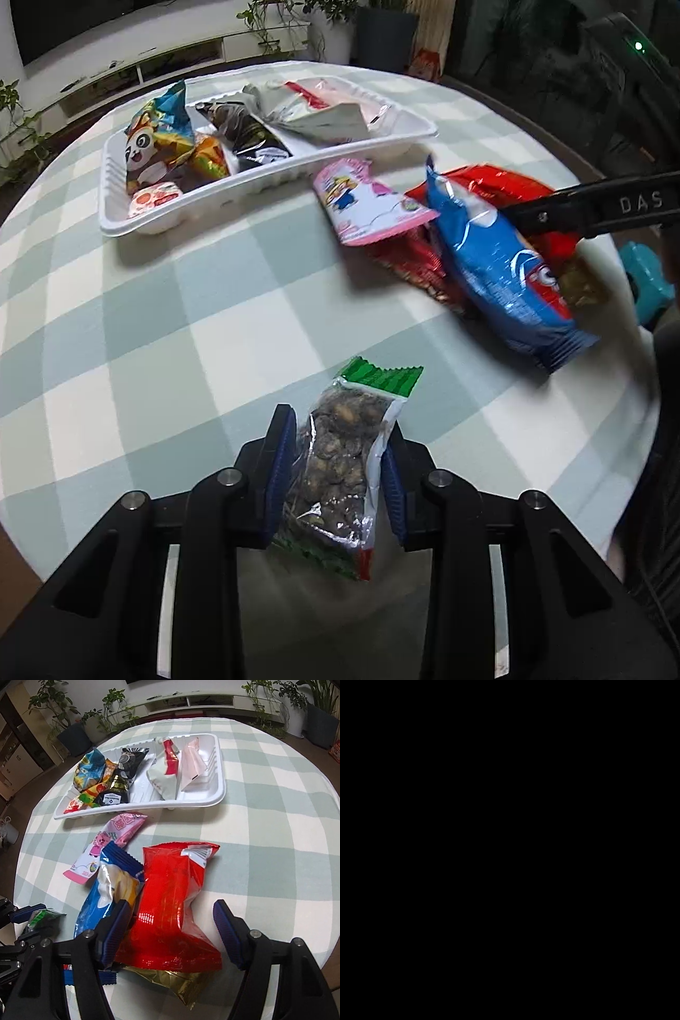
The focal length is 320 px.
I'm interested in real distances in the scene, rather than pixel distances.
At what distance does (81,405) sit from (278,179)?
18.7 centimetres

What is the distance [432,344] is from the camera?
0.159 metres

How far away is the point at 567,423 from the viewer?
13.9 cm

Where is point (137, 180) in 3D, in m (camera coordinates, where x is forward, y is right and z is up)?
(0.189, -0.152, 0.120)

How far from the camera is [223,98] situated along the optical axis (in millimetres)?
264

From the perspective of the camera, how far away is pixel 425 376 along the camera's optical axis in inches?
5.89

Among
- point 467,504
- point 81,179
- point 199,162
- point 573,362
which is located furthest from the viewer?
point 81,179

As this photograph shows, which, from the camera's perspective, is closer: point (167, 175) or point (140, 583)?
point (140, 583)

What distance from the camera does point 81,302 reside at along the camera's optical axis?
0.162m

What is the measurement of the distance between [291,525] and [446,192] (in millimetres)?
168

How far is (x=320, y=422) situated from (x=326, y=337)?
2.27 inches

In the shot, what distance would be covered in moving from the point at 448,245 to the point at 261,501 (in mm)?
138

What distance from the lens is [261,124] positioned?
201mm

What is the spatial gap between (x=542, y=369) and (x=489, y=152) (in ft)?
0.800

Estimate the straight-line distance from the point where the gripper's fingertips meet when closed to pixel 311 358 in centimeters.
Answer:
3.4

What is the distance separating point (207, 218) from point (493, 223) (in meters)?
0.177

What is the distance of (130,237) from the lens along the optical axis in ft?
0.620

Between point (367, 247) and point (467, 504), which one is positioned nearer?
point (467, 504)

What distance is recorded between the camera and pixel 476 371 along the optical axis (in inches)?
5.99

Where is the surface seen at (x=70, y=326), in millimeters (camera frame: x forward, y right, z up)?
(153, -170, 8)

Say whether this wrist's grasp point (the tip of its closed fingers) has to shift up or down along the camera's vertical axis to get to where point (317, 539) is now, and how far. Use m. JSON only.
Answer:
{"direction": "down", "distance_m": 0.027}

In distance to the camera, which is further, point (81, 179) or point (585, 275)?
point (81, 179)

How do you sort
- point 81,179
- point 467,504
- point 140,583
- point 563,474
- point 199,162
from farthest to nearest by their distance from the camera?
point 81,179 > point 199,162 > point 563,474 > point 467,504 > point 140,583

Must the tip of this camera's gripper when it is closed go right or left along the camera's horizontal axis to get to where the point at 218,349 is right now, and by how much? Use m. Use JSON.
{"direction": "left", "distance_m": 0.056}

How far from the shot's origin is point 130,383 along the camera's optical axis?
140mm

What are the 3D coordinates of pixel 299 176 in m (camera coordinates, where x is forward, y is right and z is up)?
(0.209, -0.029, 0.116)

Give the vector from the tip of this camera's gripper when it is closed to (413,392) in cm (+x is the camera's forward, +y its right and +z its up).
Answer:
(1.5, 3.8, 1.0)
